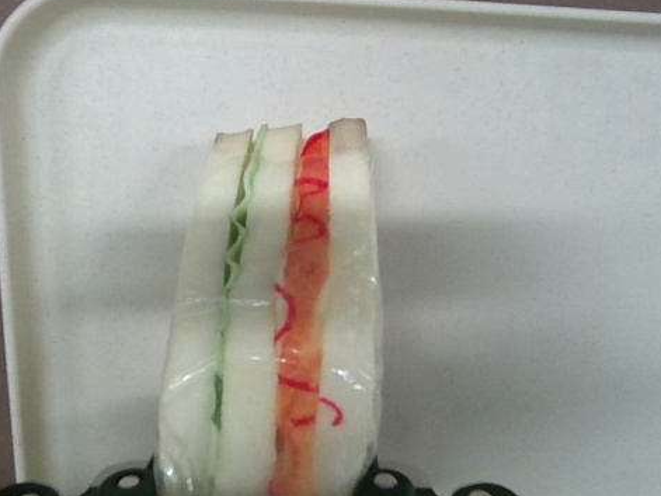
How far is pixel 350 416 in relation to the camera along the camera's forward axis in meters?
0.110

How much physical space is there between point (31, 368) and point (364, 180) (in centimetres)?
13.6

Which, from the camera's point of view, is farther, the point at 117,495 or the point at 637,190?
the point at 637,190

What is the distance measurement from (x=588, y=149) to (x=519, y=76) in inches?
1.49

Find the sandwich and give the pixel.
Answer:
(278, 350)

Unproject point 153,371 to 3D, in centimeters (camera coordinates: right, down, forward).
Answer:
(-6.4, 4.5, 19.3)

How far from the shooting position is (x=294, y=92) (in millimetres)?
185

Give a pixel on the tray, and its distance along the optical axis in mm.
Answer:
(563, 197), 205 mm

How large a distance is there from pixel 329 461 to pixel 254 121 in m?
0.118

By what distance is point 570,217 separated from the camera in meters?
0.206

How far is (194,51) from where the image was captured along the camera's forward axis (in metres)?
0.179

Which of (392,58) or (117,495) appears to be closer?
(117,495)

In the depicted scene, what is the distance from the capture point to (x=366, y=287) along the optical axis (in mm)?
120

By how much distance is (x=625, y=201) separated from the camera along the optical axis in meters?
0.208

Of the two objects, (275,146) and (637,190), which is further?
(637,190)

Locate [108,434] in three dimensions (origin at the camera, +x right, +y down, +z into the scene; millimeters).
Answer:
(-81, 68, 194)

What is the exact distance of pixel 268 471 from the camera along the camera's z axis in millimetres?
105

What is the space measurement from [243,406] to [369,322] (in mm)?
32

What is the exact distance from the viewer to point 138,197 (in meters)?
0.183
